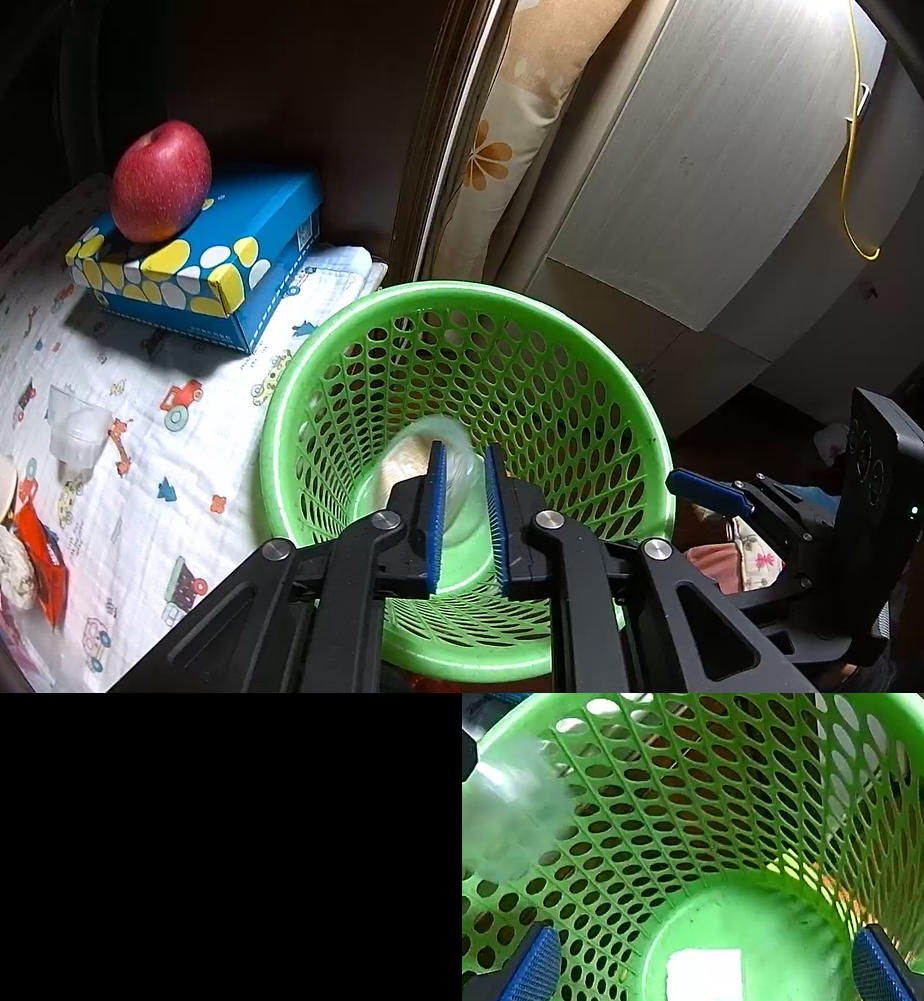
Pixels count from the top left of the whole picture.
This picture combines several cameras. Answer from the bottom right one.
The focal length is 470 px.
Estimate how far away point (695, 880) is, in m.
0.43
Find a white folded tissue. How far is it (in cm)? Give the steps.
Location: (705, 986)
Edge pixels: (665, 986), (743, 983)
Size in pixels = sqrt((743 - 665)**2 + (986 - 983)**2) = 78 px
True size ~ 6.5 cm
Depth = focal length * true size / size in pixels = 470 * 6.5 / 78 = 39.2 cm
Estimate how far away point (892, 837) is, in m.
0.25
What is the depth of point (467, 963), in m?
0.20
